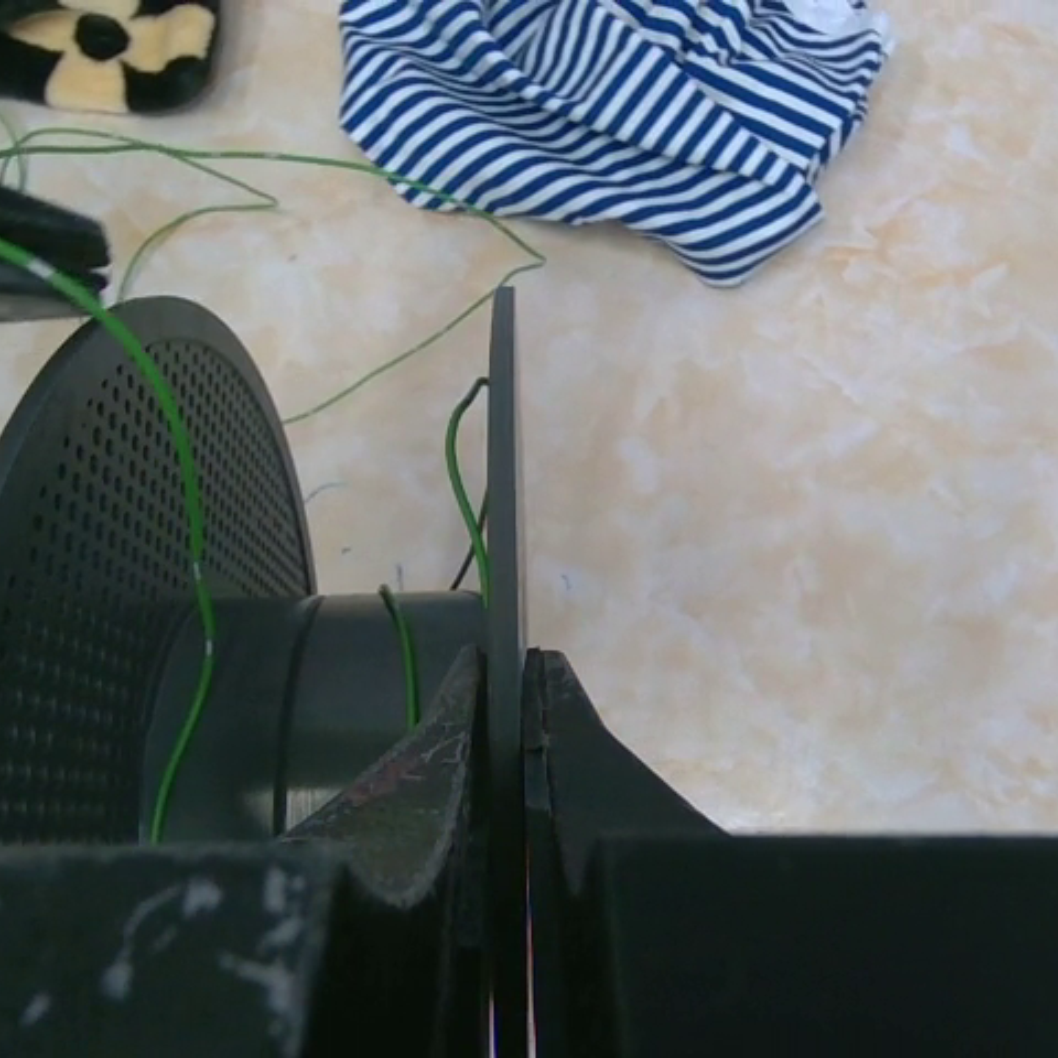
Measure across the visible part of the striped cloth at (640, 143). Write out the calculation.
True span ≈ 20.5 cm
Edge pixels: (355, 143), (845, 143)
Span in pixels = 845 - 355 = 490 px
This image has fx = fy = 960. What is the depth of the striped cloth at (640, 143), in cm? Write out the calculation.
Distance from the camera = focal length * true span / span in pixels = 960 * 20.5 / 490 = 40.2 cm
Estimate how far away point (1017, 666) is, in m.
0.37
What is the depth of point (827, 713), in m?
0.37
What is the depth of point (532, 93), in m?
0.38
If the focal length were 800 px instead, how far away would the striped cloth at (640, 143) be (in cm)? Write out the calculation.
Distance from the camera = focal length * true span / span in pixels = 800 * 20.5 / 490 = 33.5 cm
